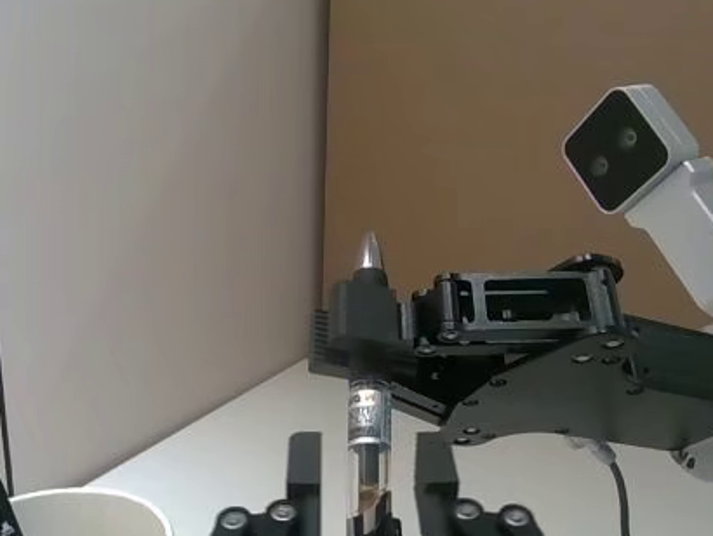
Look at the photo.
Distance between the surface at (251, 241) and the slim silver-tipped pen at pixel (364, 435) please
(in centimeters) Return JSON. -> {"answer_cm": 55.0}
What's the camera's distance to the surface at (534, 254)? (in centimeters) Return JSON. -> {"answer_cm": 72.7}
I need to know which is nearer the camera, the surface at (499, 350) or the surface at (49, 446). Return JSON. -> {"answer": "surface at (499, 350)"}
